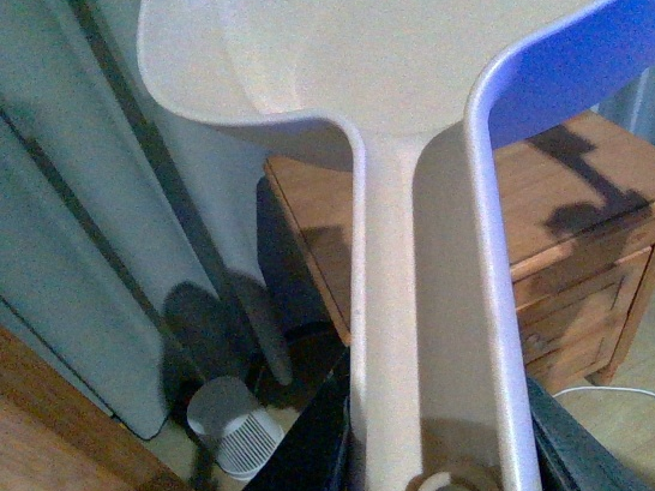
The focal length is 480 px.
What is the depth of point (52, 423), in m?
0.335
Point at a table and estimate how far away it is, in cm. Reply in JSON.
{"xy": [612, 202], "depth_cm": 56.1}
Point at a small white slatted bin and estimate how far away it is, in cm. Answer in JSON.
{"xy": [234, 429], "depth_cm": 77.1}
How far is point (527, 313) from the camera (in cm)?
59.1
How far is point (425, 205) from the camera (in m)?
0.102
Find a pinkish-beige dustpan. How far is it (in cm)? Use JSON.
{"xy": [361, 52], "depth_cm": 19.7}
